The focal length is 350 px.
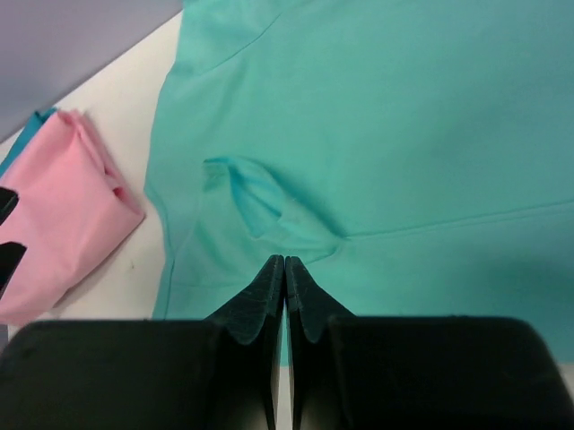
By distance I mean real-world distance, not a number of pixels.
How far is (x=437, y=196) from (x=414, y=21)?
0.150 meters

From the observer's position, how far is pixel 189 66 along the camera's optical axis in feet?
1.342

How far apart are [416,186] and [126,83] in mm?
390

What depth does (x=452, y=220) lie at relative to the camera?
0.263 metres

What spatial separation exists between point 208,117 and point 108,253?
0.669 ft

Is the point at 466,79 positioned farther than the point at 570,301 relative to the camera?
Yes

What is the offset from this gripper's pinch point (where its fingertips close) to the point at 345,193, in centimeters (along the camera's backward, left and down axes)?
(-15.5, -5.5, -3.6)

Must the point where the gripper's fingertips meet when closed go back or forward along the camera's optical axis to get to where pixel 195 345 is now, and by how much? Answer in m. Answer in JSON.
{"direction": "back", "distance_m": 0.112}

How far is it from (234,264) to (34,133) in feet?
1.255

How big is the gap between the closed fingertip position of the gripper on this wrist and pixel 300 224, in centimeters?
17.3

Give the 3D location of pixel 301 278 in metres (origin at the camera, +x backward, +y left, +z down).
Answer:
(-0.113, -0.005, 0.021)

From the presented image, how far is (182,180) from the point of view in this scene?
15.56 inches

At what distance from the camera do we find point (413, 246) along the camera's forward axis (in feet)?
0.897

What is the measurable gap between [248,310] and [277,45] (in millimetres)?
330

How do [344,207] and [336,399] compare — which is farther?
[344,207]

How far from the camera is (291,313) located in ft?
0.282

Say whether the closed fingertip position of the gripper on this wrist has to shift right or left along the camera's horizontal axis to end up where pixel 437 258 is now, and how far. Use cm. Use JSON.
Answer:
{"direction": "right", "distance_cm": 11.7}

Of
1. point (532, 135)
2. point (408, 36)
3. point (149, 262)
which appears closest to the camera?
point (532, 135)

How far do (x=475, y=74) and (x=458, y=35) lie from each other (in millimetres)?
36

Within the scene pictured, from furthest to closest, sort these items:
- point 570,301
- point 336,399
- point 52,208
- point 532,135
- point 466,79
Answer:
point 52,208, point 466,79, point 532,135, point 570,301, point 336,399

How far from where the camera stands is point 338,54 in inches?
12.64

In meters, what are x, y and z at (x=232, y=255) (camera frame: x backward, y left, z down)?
(-0.353, 0.052, 0.042)

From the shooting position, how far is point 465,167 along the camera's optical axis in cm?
26.3

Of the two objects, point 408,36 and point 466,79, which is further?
point 408,36

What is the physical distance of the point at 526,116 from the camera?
24.8 cm

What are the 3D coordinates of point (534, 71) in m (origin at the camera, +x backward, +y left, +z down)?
(-0.248, -0.178, -0.102)

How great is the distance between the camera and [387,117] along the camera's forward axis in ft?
0.966
